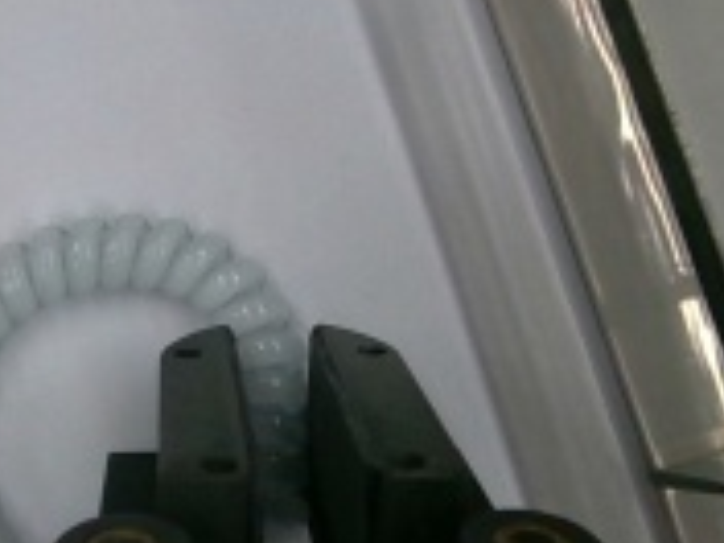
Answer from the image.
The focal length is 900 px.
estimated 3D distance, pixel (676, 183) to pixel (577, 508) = 44mm
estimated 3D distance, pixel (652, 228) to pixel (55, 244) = 75mm
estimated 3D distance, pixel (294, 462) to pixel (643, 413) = 48mm
